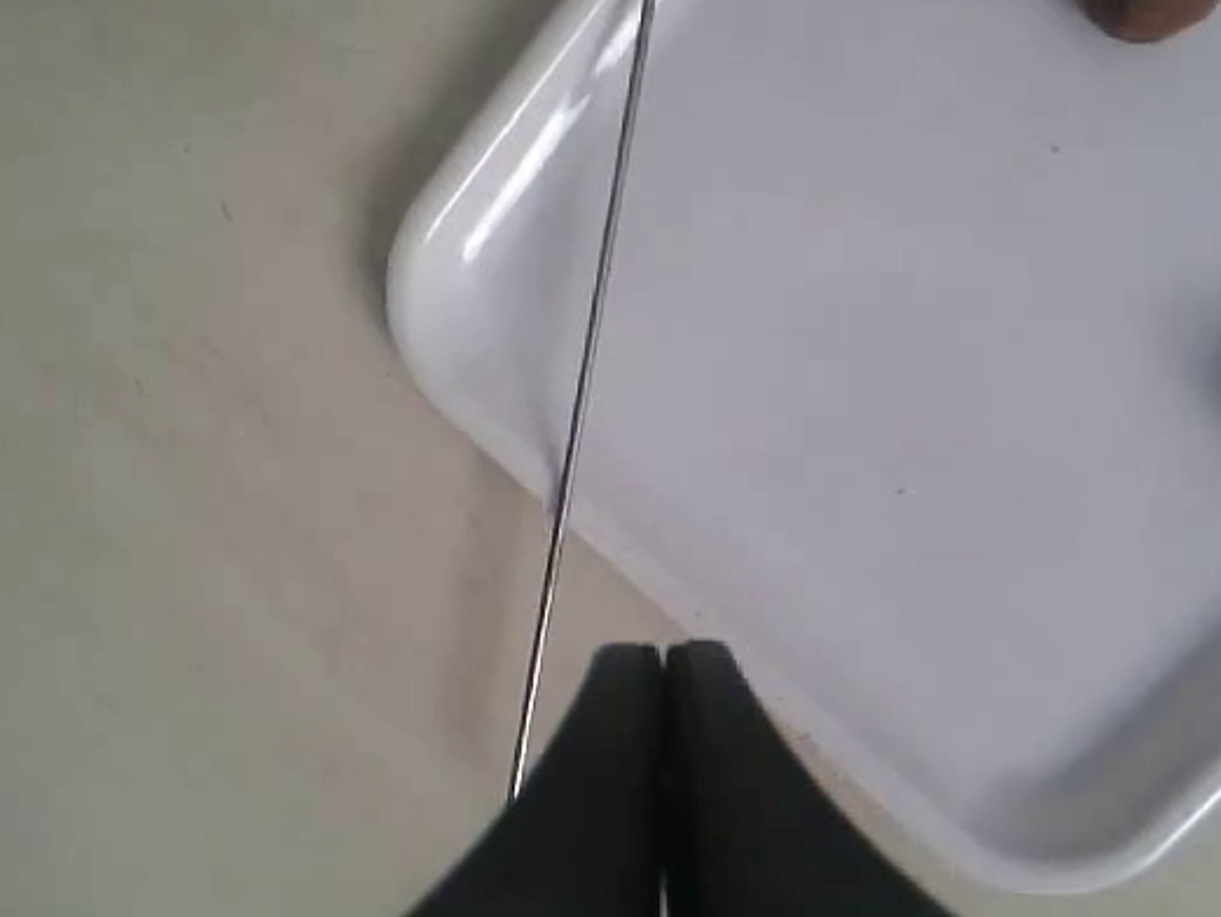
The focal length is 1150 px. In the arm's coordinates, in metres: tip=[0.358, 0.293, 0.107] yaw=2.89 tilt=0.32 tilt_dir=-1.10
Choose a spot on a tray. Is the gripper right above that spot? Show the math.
Tray: at (995, 291)
Where the gripper would land: (775, 509)
Error right in the picture ≈ 0.041 m
Error up in the picture ≈ 0.046 m
Picture right, in the arm's axes = (cos(yaw), sin(yaw)) = (cos(2.89), sin(2.89)) = (-0.969, 0.249)
Picture up, in the arm's axes = (-sin(yaw), cos(yaw)) = (-0.249, -0.969)
Move = error right × picture right + error up × picture up = 0.041 × (-0.969, 0.249) + 0.046 × (-0.249, -0.969) = (-0.051, -0.034) m
New position = tip + move = (0.358, 0.293) + (-0.051, -0.034) = (0.307, 0.259) m
Distance to move = √((-0.051)² + (-0.034)²) = 0.061 m
Lined up (within 0.02 m)? 0.061 ≥ 0.02, so no
